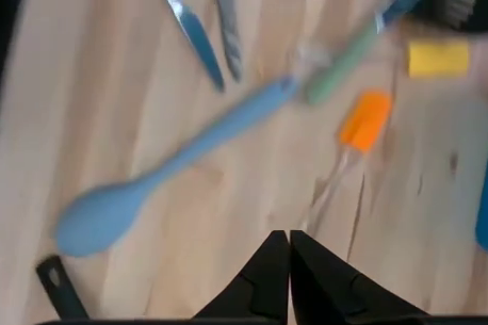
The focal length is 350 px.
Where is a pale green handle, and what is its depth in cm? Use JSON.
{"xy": [327, 80], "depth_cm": 33.2}
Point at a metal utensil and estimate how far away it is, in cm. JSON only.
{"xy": [188, 19], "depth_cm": 33.6}
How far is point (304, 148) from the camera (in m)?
0.34
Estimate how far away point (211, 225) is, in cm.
33.1
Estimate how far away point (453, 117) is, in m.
0.34
